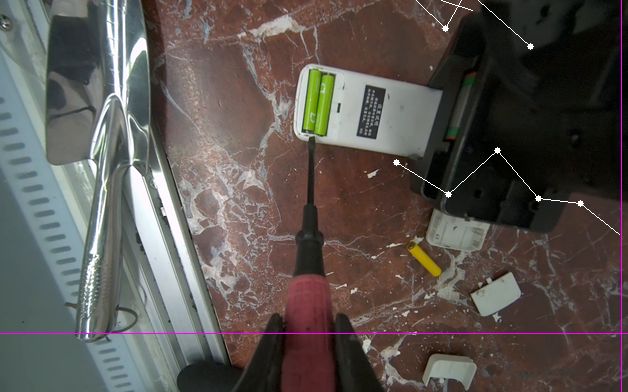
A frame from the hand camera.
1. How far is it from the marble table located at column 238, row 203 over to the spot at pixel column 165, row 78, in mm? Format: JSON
{"answer_mm": 113}
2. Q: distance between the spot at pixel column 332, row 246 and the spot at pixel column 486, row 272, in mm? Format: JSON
{"answer_mm": 175}
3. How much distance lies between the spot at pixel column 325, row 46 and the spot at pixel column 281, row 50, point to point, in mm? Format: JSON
{"answer_mm": 37}
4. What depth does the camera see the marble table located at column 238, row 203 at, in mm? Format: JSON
{"answer_mm": 208}
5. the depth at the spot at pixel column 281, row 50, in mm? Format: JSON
{"answer_mm": 182}
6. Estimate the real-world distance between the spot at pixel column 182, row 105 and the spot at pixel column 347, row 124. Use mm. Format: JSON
{"answer_mm": 139}
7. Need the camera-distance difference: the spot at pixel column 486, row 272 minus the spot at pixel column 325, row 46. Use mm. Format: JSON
{"answer_mm": 60}
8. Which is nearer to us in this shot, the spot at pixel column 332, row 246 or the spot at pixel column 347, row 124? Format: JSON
{"answer": "spot at pixel column 347, row 124"}
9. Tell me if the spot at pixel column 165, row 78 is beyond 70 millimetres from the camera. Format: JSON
{"answer": true}
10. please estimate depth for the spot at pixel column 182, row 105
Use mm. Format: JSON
{"answer_mm": 186}
